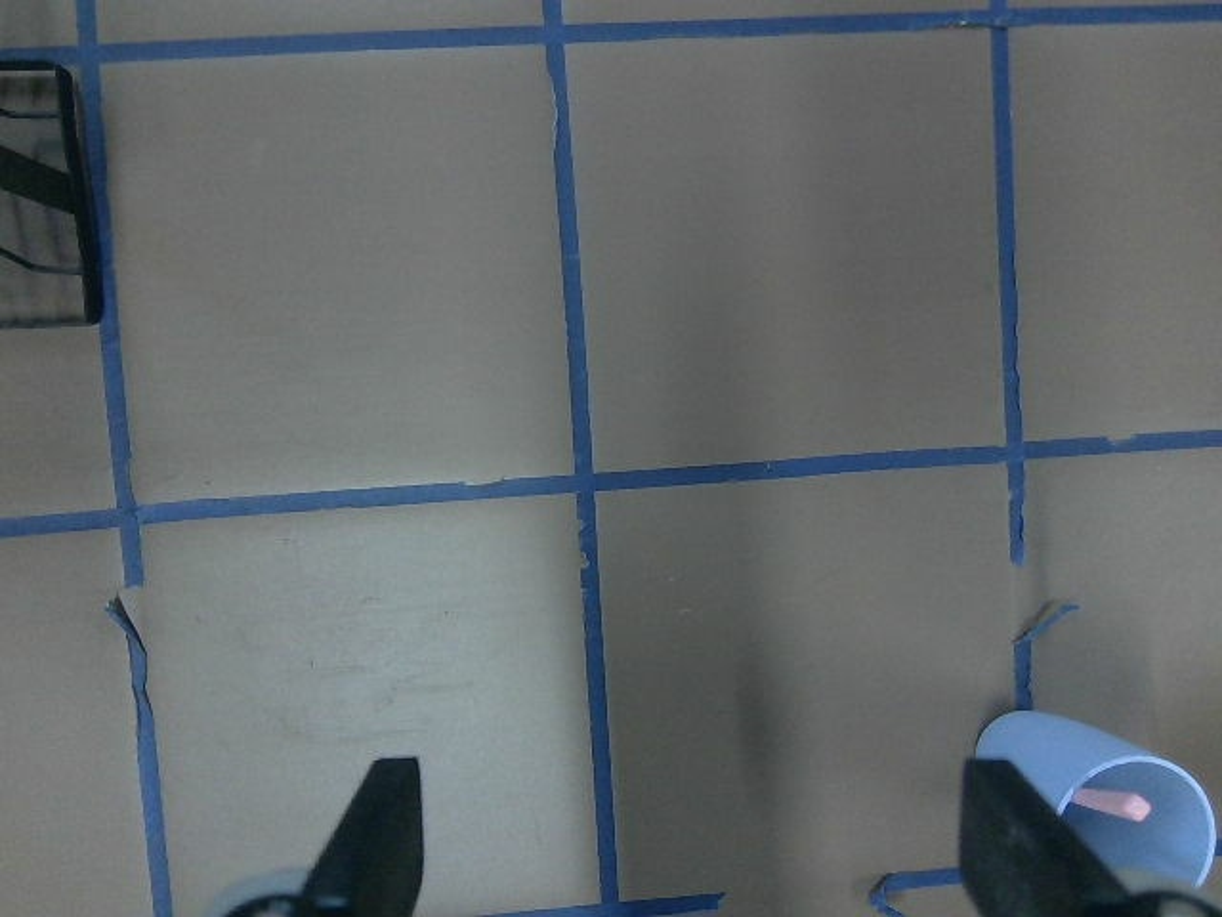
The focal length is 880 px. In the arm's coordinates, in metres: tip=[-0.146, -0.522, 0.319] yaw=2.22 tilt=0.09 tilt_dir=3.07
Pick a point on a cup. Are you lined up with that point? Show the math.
Cup: at (1098, 805)
Where the gripper would land: (604, 544)
Error right in the picture ≈ 0.238 m
Error up in the picture ≈ -0.124 m
Picture right, in the arm's axes = (cos(yaw), sin(yaw)) = (cos(2.22), sin(2.22)) = (-0.605, 0.797)
Picture up, in the arm's axes = (-sin(yaw), cos(yaw)) = (-0.797, -0.605)
Move = error right × picture right + error up × picture up = 0.238 × (-0.605, 0.797) + (-0.124) × (-0.797, -0.605) = (-0.045, 0.265) m
Target = tip + move = (-0.146, -0.522) + (-0.045, 0.265) = (-0.191, -0.257) m
Distance to move = √((-0.045)² + 0.265²) = 0.269 m
Lined up (within 0.02 m)? 0.269 ≥ 0.02, so no
